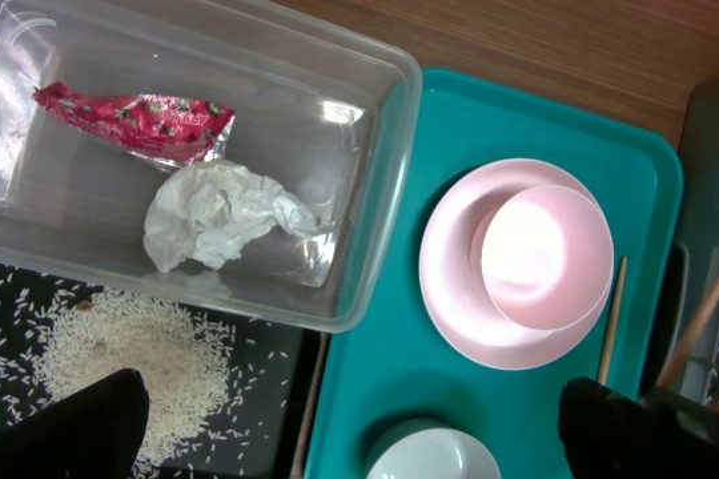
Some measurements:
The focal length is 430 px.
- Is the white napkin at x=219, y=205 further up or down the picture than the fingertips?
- up
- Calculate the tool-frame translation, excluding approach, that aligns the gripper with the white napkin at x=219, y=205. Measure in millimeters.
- 98 millimeters left, 42 millimeters down
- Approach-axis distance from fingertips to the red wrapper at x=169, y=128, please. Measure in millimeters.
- 254 millimeters
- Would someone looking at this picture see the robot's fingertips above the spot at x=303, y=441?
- yes
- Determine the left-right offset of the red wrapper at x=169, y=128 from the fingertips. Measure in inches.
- 5.4 inches left
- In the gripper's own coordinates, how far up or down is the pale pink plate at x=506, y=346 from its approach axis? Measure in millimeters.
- 186 millimeters down
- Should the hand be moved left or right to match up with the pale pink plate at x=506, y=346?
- right
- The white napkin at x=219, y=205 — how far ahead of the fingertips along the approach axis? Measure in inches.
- 8.6 inches
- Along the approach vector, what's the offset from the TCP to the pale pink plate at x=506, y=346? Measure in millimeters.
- 238 millimeters
